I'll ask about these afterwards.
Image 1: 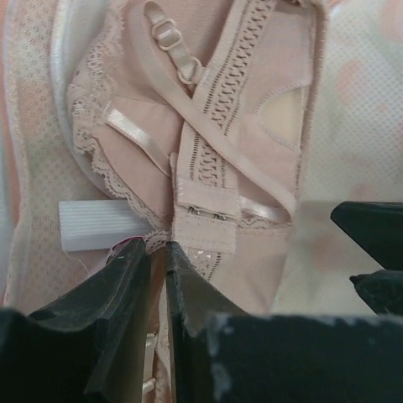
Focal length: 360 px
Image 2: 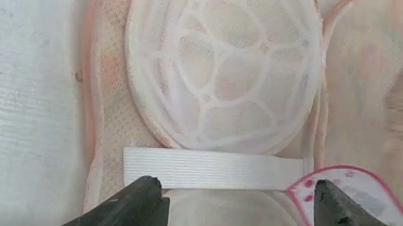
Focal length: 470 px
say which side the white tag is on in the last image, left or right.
right

